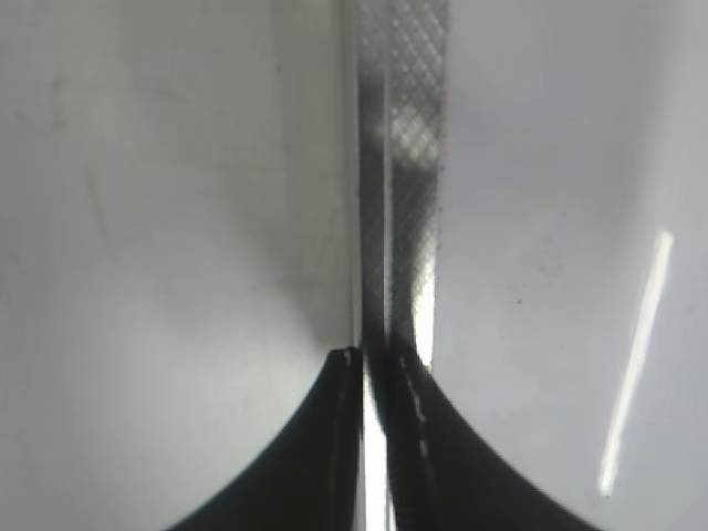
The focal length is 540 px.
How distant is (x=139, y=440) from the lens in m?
0.129

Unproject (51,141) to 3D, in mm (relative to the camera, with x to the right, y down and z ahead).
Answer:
(-55, -19, 99)

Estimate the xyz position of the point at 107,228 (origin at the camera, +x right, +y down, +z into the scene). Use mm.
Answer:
(-48, -4, 108)

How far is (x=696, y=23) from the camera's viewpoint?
10.4 cm

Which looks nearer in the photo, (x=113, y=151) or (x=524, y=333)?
(x=113, y=151)

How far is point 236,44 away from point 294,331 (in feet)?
0.200

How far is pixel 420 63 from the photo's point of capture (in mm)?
102

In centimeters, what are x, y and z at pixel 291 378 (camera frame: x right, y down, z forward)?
(-1.5, 3.1, 12.7)

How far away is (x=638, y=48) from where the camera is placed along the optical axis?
0.105m

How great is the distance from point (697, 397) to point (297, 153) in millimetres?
121

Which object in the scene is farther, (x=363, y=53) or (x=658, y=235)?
(x=658, y=235)

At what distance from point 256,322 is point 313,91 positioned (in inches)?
2.03

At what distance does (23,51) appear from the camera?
9.4 cm

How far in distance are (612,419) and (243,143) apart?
11.5 cm

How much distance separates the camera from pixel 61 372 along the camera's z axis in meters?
0.120

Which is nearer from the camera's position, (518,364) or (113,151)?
(113,151)

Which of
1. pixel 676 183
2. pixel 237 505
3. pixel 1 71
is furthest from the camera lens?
pixel 676 183

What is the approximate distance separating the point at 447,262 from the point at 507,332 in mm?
24

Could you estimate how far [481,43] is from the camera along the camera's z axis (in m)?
0.101

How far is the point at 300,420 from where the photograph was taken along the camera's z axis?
0.088m

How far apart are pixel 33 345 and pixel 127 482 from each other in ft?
0.139

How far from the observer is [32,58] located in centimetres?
9.5

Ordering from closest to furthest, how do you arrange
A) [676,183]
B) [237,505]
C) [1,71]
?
[237,505] < [1,71] < [676,183]
